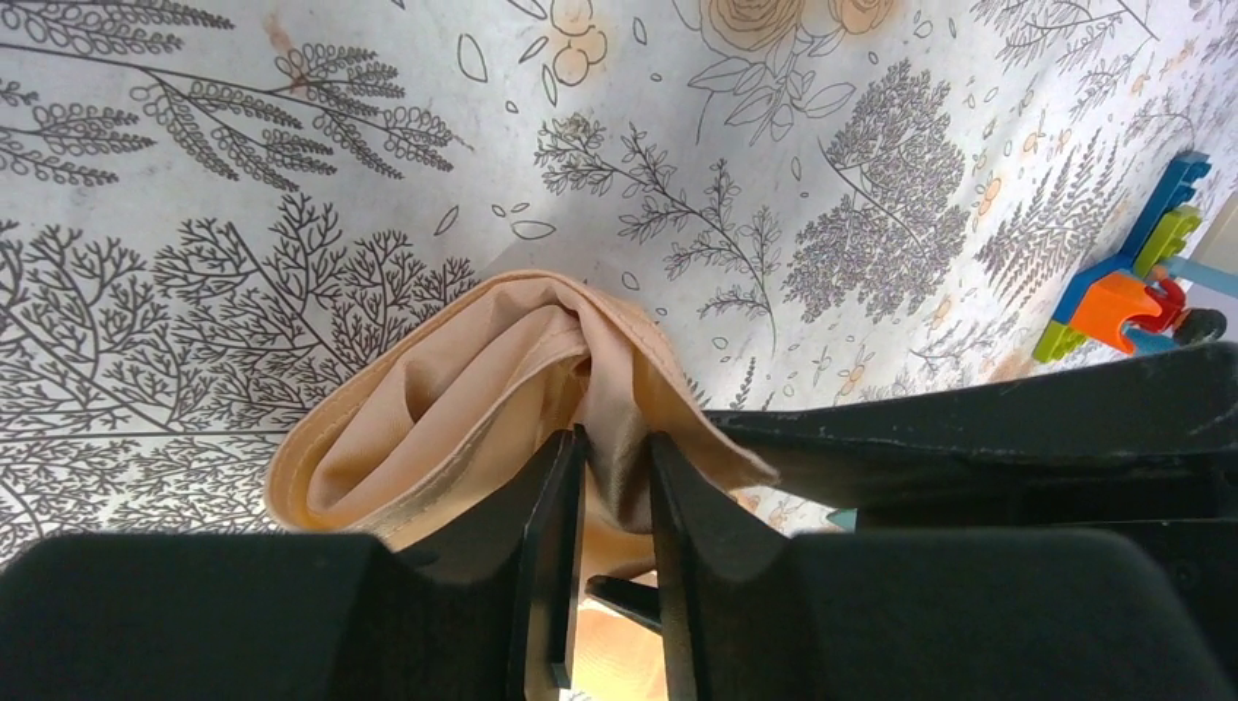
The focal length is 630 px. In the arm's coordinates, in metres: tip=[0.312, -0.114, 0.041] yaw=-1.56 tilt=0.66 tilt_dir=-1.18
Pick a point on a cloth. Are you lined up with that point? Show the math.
Cloth: pixel (539, 358)
Spot straight below the gripper: (612, 436)
Error right in the picture ≈ -0.015 m
Error up in the picture ≈ 0.027 m
Picture right, in the arm's axes = (cos(yaw), sin(yaw)) = (cos(-1.56), sin(-1.56)) = (0.011, -1.000)
Picture up, in the arm's axes = (-sin(yaw), cos(yaw)) = (1.000, 0.011)
Move = error right × picture right + error up × picture up = -0.015 × (0.011, -1.000) + 0.027 × (1.000, 0.011) = (0.027, 0.015) m
Target = tip + move = (0.312, -0.114) + (0.027, 0.015) = (0.339, -0.099) m
Distance to move = √(0.027² + 0.015²) = 0.031 m
Lined up (within 0.02 m)? 0.031 ≥ 0.02, so no
